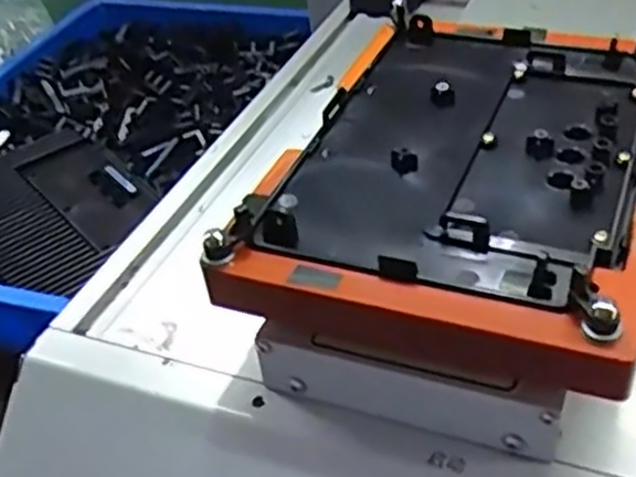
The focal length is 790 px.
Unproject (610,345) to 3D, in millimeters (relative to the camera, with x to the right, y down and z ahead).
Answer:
(94, 34, 249)

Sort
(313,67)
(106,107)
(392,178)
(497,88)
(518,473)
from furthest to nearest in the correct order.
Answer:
1. (106,107)
2. (313,67)
3. (497,88)
4. (392,178)
5. (518,473)

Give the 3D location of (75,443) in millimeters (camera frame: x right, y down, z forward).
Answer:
(-105, 89, 344)

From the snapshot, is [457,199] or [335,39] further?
[335,39]

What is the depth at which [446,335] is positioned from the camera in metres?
0.28

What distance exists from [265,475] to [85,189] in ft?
1.34

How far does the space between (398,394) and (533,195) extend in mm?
96

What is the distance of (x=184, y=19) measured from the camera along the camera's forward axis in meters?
0.85

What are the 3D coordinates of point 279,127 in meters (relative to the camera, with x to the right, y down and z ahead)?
(-0.024, -0.069, 0.498)

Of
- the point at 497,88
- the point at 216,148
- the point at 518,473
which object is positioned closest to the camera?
the point at 518,473

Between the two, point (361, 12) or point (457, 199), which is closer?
point (457, 199)

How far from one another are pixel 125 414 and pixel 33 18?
2.618 feet

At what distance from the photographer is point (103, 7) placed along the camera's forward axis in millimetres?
877

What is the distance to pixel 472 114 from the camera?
35.7 centimetres

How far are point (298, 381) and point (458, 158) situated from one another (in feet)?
0.38

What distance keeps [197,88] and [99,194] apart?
0.486 ft

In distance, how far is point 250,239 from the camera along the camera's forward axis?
0.993 ft

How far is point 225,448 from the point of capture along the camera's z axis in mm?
323

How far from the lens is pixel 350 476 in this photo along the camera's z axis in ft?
1.00

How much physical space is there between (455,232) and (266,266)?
0.235 feet

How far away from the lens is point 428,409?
0.978 ft

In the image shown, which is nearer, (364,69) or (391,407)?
(391,407)

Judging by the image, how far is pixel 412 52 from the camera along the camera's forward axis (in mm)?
414
